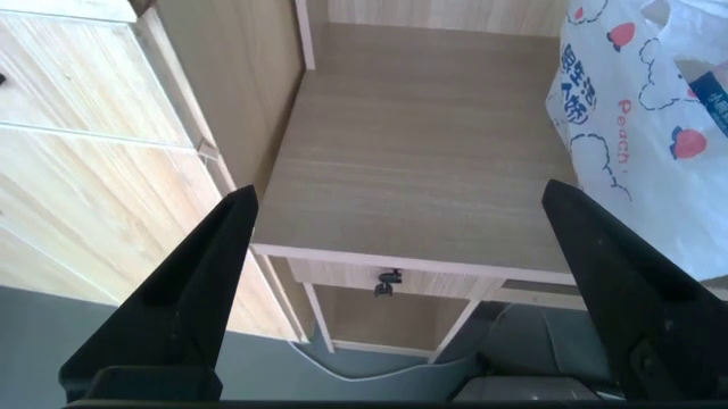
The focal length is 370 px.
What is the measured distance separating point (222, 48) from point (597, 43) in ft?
1.315

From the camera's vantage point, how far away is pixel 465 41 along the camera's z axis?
66.8cm

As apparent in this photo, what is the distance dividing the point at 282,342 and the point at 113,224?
64.3 cm

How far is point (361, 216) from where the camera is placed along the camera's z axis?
0.456 metres

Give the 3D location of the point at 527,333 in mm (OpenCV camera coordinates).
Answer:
(474, 350, 1075)

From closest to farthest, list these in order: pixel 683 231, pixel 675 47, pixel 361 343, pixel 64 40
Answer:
pixel 64 40, pixel 683 231, pixel 675 47, pixel 361 343

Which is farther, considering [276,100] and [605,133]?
[276,100]

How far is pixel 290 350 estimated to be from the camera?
3.458ft

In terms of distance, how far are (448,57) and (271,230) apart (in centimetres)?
43.2

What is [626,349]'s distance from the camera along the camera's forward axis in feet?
0.295

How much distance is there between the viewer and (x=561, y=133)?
20.61 inches

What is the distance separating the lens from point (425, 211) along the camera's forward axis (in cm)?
46.2

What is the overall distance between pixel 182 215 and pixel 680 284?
1.657ft

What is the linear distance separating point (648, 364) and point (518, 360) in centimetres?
109.2

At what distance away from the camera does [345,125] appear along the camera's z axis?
0.543 metres

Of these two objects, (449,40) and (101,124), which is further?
(449,40)

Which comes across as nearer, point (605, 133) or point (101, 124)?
point (101, 124)

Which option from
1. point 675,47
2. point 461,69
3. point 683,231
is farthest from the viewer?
point 461,69

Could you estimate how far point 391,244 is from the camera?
1.426 ft

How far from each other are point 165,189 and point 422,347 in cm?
74.3

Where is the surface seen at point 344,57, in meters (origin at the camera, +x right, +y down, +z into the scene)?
(-0.032, -0.263, 0.634)

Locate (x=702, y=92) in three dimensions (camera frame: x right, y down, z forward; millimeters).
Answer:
(356, -126, 388)

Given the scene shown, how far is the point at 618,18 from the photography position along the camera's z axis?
0.384 meters
